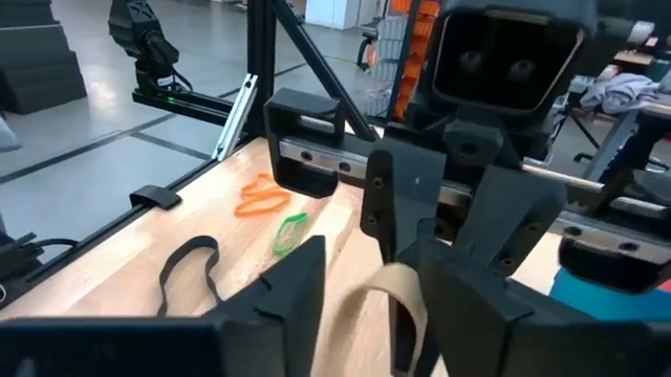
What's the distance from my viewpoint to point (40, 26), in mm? I'd say 2297 mm.
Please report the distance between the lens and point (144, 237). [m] It's 0.367 m away.
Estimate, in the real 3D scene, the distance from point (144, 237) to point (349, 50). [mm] Somewhere around 4283 mm.
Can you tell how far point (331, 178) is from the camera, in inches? It's roughly 7.5 in from the lens.
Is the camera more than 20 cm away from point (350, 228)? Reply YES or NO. YES
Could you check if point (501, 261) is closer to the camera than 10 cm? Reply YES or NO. NO
